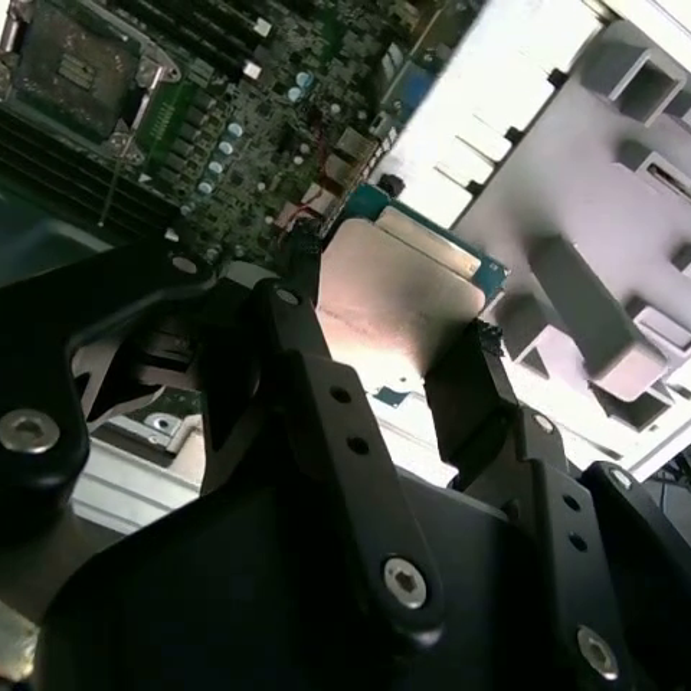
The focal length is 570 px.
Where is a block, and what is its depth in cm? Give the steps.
Pixel: (625, 363)
Edges: (570, 334), (614, 299)
Apparent span = sqrt((614 - 570)^2 + (334 - 299)^2) = 56 px
True span ≈ 2.9 cm
Distance = focal length * true span / apparent span = 570 * 2.9 / 56 = 29.5 cm
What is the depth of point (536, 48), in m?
0.33
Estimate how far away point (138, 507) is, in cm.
54.3
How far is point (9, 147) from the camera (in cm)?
34.4
